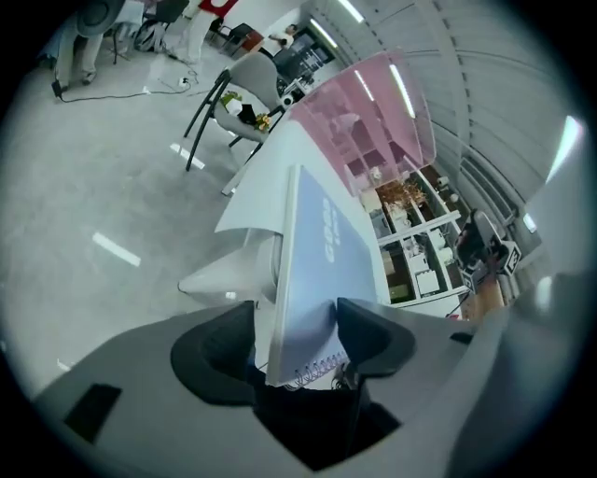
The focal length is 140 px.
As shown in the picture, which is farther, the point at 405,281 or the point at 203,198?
the point at 405,281

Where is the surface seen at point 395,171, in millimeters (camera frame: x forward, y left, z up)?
(358, -303, 196)

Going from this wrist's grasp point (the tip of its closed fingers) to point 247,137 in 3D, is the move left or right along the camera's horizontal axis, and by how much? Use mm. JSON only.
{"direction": "left", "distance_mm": 293}

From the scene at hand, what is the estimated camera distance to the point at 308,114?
26.7cm

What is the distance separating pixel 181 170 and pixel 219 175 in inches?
11.71

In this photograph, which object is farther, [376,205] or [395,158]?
[376,205]

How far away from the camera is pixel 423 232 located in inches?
68.52

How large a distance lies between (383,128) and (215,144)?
1.363 metres

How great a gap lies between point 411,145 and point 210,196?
111.6 centimetres

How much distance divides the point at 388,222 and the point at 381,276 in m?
2.208

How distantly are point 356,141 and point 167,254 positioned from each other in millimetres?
974

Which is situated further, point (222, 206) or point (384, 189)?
point (222, 206)

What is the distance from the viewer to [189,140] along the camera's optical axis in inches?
34.24

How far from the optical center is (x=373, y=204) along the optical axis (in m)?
0.588

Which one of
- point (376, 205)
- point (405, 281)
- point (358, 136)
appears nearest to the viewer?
point (358, 136)

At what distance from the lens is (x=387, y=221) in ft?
7.349

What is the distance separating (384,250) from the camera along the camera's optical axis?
2.394 meters

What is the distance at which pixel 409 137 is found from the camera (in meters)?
0.269

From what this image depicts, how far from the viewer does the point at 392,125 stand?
10.12 inches

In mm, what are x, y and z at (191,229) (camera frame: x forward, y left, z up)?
(740, 641, 36)

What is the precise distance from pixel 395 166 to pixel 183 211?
1.073 meters

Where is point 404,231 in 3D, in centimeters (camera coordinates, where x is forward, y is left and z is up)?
(186.1, -165.0, 6.3)

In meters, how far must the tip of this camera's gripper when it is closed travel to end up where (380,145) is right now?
0.414

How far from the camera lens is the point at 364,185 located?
42.3cm

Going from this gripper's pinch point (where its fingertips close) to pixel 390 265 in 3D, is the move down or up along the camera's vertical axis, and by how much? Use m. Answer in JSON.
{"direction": "down", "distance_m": 0.391}

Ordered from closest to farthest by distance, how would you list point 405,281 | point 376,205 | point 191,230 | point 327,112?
point 327,112
point 376,205
point 191,230
point 405,281

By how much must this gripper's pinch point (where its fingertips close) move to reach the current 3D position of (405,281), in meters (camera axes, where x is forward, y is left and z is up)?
(1.836, -1.795, -0.720)
